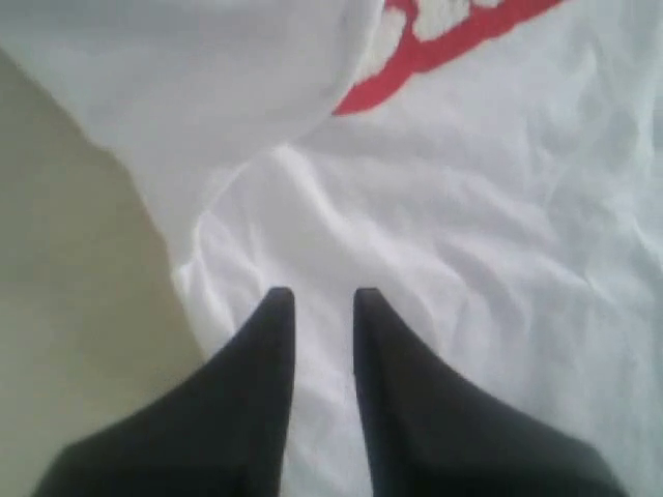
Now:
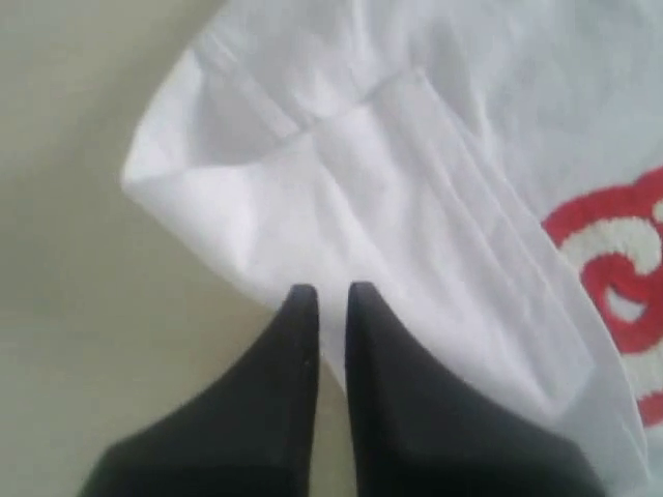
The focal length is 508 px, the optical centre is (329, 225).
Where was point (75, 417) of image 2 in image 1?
out of view
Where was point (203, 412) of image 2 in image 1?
on the gripper
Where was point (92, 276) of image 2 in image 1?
out of view
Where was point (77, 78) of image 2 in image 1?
out of view
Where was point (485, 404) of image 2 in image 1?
on the gripper
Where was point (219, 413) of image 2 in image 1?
on the gripper
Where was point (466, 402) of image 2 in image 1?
on the gripper
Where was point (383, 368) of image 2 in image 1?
on the gripper
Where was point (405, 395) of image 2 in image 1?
on the gripper
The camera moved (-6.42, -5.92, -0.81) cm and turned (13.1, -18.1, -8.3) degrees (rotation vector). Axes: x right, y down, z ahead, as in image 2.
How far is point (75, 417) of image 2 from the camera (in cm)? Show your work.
Match in image 1: out of view, so can't triangulate
Depth by eye ≈ 19.5 cm
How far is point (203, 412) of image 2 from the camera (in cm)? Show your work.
Match in image 1: it moves with the camera, so can't triangulate
Depth by eye ≈ 7.5 cm
